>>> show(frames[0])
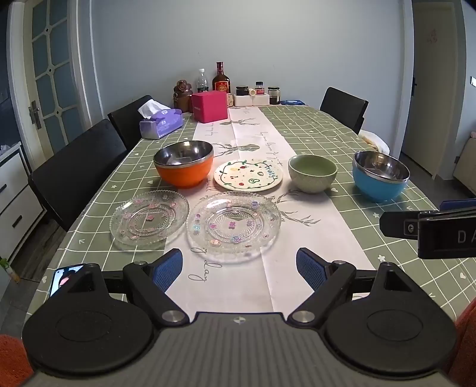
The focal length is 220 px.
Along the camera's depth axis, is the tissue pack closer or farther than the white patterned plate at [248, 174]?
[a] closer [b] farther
b
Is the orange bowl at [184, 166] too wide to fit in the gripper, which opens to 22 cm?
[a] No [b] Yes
a
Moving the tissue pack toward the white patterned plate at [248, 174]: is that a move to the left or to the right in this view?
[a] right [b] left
a
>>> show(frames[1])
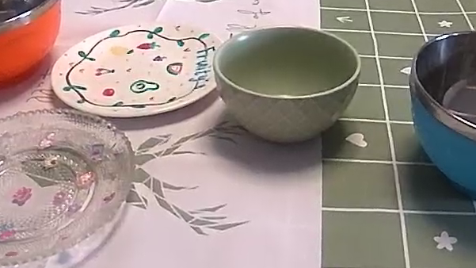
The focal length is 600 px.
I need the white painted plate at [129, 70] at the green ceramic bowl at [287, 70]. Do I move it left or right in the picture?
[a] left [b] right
b
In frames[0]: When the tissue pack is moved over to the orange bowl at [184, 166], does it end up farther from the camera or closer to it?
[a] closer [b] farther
a
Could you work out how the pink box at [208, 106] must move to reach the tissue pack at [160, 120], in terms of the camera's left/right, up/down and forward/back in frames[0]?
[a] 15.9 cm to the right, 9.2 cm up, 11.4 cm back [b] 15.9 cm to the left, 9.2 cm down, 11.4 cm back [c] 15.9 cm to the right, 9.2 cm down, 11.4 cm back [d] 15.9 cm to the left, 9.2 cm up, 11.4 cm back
b
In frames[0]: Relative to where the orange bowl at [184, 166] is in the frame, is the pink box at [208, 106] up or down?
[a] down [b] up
b
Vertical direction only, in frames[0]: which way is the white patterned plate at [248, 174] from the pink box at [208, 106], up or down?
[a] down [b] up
a
